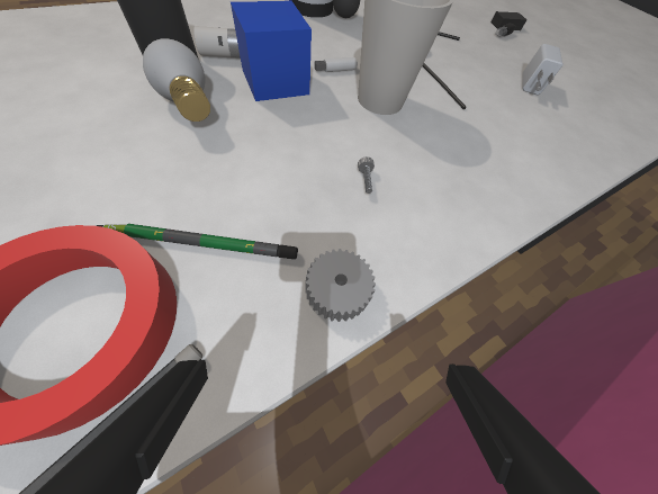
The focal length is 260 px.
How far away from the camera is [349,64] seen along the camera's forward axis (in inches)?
12.33

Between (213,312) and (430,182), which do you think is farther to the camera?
(430,182)

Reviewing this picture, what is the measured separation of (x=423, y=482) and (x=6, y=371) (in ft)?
1.887

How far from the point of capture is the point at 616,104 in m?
0.347

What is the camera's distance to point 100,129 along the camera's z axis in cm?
23.4

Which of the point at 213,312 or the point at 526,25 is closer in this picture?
the point at 213,312

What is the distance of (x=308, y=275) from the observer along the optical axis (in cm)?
16.4

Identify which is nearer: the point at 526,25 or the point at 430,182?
the point at 430,182

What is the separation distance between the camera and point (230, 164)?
0.227 meters

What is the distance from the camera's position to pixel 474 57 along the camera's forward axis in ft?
1.221

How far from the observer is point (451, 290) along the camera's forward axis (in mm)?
188

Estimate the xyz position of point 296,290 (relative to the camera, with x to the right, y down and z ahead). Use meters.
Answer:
(-0.021, 0.030, 0.176)

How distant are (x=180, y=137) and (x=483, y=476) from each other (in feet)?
1.892

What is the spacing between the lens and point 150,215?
7.69 inches

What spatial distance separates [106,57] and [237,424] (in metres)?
0.379

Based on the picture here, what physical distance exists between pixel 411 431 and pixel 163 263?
0.785 m

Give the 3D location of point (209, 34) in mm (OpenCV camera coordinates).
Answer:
(-126, -226, 286)
